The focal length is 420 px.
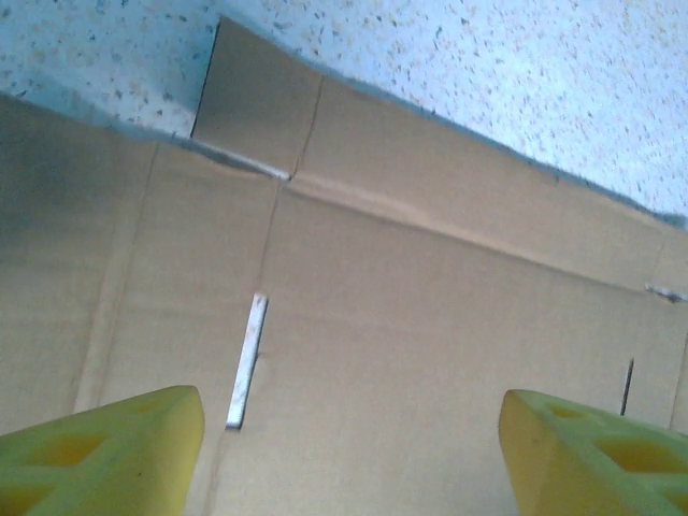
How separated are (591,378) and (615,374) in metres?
0.026

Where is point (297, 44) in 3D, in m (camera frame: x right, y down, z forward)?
(-0.020, -0.092, 0.180)

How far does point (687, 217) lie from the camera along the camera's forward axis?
1.051 ft

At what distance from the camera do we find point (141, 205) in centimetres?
15.8

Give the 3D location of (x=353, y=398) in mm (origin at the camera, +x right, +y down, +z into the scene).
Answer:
(4, 68, 203)

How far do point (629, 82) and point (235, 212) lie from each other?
279 millimetres

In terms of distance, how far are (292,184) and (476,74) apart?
122mm

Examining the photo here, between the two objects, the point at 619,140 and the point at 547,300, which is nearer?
the point at 547,300

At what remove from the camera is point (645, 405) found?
1.019 ft

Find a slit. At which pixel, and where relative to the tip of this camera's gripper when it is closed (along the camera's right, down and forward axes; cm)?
(247, 360), offset (-4.3, 1.0, 8.6)

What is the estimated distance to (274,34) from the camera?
176 millimetres

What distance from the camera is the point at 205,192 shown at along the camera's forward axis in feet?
0.550

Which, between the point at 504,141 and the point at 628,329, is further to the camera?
the point at 628,329

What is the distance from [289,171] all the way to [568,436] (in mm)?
146

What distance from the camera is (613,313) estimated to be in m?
0.287

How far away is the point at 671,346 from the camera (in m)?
0.321

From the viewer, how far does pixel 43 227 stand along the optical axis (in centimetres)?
14.5

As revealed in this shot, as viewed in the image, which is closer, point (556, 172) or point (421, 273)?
point (421, 273)
